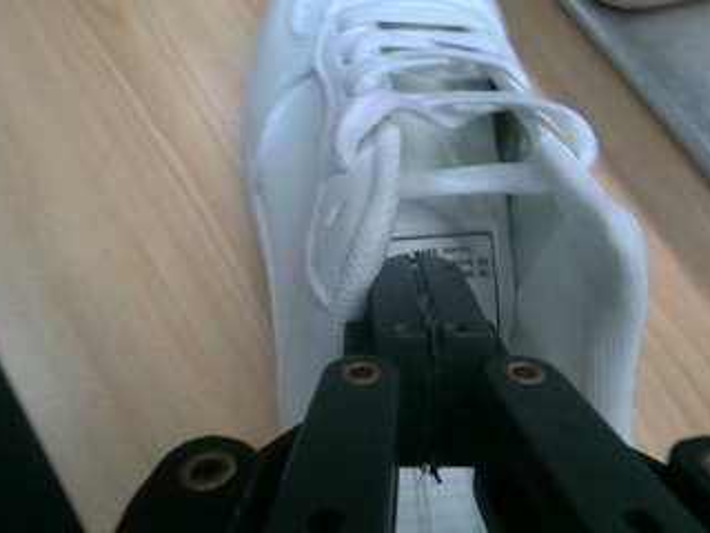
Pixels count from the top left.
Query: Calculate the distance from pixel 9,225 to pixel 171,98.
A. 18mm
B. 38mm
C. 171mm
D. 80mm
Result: D. 80mm
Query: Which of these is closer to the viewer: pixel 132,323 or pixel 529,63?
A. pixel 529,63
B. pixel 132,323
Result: B. pixel 132,323
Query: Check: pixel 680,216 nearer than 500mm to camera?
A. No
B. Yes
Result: B. Yes
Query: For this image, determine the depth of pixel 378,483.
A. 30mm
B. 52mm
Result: B. 52mm
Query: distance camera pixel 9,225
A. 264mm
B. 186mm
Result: B. 186mm
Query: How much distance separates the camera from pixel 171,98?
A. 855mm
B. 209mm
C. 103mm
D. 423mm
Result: B. 209mm
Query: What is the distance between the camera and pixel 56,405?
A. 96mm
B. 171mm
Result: B. 171mm
